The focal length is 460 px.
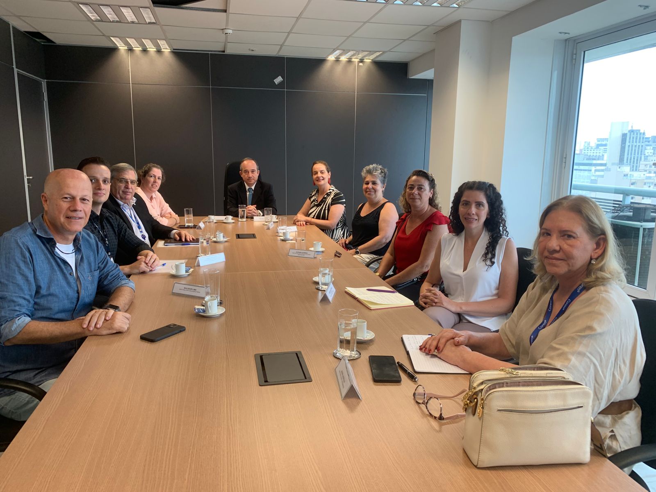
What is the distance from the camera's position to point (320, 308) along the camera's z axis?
2.14 metres

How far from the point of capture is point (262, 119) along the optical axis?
24.2ft

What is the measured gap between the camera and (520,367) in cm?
112

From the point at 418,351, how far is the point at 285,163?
6243 mm

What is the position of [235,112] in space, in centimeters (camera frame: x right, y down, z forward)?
(-146, -212, 728)

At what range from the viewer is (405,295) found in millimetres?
3250

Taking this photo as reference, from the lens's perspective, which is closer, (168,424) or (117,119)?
(168,424)

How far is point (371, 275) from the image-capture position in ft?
9.29

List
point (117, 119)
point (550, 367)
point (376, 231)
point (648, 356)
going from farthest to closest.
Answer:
point (117, 119) → point (376, 231) → point (648, 356) → point (550, 367)

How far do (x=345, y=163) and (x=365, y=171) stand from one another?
11.0 feet

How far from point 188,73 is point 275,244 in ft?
14.8

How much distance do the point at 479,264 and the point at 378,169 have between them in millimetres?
2058

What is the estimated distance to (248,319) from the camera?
6.52ft

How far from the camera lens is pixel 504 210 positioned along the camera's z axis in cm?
270

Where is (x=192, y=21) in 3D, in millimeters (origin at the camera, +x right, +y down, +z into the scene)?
(-1606, -2657, 5422)

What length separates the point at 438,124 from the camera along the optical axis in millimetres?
5926

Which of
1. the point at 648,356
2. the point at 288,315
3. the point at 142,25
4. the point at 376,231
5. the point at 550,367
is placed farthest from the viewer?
the point at 142,25

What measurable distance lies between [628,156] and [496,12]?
2059 mm

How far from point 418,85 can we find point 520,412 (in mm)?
7521

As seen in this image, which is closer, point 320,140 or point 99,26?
point 99,26

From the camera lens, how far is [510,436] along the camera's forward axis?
1.01 m

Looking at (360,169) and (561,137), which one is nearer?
(561,137)

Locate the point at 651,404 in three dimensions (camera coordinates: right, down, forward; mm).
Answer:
(1010, 493, 1432)
